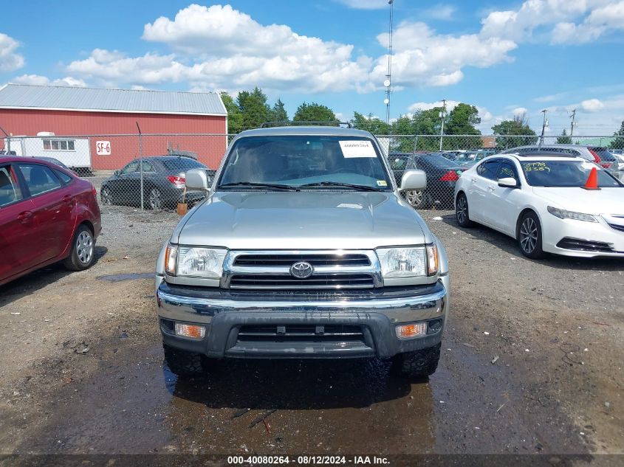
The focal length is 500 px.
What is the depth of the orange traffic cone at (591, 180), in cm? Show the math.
Edges: (592, 167), (594, 189)
Actual size ≈ 35.5 cm
Apparent size = √((594 - 592)² + (189 - 167)²) = 22 px
Distance = focal length × actual size / apparent size = 500 × 35.5 / 22 = 806.8 cm
